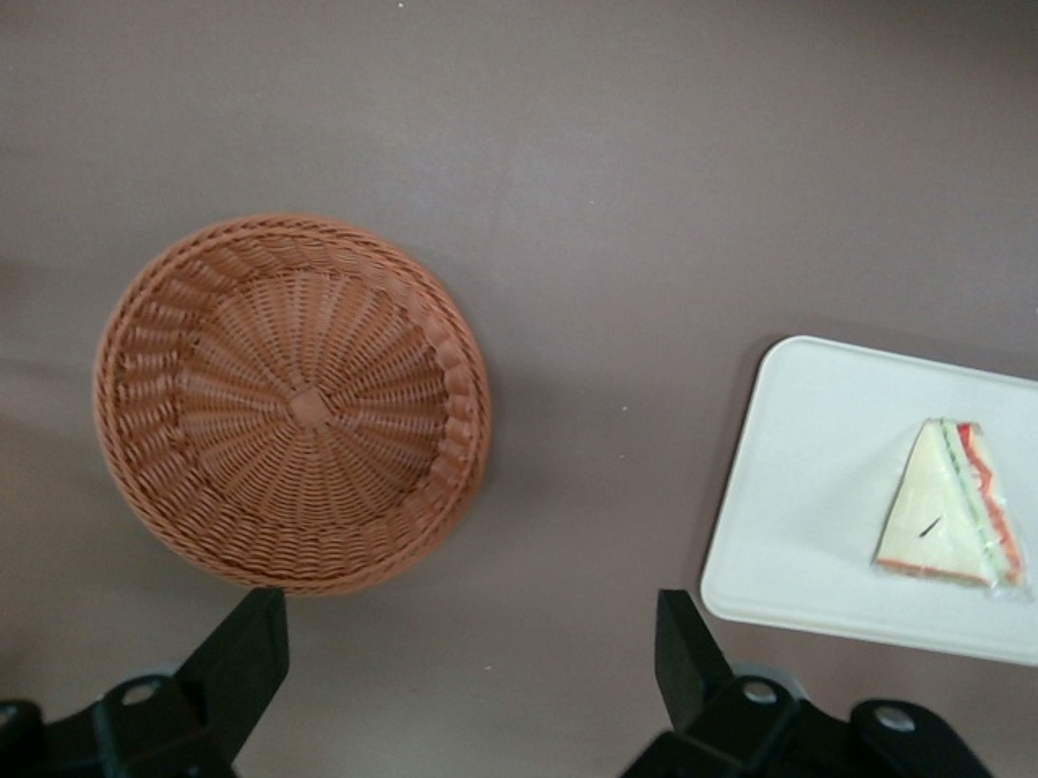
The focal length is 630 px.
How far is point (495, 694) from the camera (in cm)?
59.1
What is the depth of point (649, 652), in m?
0.591
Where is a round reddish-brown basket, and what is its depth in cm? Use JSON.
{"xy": [294, 396], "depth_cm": 51.0}
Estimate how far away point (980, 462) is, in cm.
53.0
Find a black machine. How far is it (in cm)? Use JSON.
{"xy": [182, 725], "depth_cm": 9.6}
